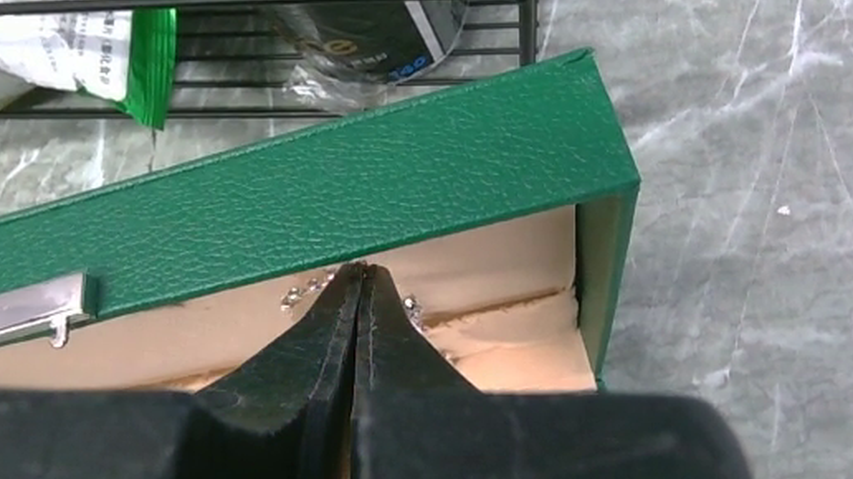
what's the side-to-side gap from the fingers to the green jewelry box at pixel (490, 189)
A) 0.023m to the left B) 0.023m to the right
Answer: B
